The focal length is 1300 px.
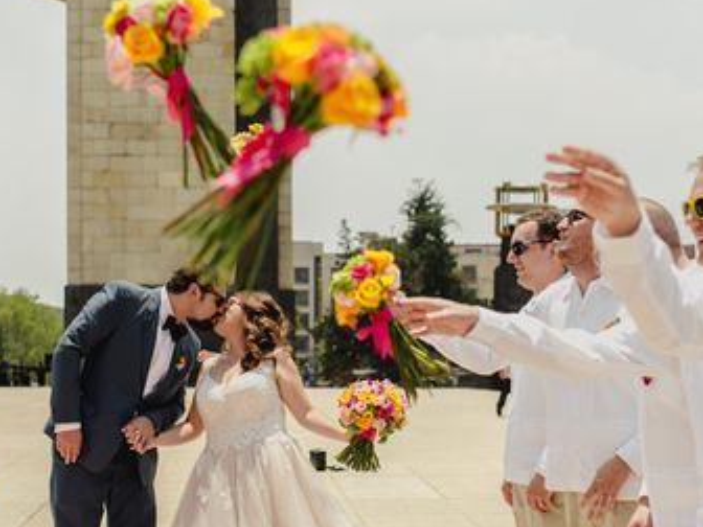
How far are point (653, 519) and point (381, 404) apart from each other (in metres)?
2.22

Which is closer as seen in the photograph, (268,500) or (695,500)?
(695,500)

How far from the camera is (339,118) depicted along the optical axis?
2337mm

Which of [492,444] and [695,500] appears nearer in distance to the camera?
[695,500]

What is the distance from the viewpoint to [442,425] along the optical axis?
1923 centimetres

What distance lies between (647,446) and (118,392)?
300cm

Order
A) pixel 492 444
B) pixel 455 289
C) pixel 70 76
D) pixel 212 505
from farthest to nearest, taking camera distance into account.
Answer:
pixel 455 289, pixel 70 76, pixel 492 444, pixel 212 505

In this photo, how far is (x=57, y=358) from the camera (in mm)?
6231

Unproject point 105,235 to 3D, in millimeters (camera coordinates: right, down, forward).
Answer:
(-3940, -452, 20569)

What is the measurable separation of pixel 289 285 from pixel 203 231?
19.3 meters

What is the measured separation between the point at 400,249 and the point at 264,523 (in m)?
48.0

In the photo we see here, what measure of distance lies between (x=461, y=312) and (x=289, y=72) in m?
1.74

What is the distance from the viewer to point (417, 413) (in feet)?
70.5

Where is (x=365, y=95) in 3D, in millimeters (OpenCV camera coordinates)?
(24, -303, 2338)

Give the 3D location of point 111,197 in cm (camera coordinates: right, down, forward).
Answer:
(-384, -106, 2058)

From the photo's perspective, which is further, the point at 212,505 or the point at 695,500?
the point at 212,505

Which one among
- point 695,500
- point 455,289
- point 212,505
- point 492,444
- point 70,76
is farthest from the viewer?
point 455,289

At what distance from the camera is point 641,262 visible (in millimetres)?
3040

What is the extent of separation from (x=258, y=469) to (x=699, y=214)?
298 cm

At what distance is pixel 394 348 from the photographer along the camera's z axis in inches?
174

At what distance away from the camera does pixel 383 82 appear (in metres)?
2.43

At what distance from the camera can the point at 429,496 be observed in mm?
11896

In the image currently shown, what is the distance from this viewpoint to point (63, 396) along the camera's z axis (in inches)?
246
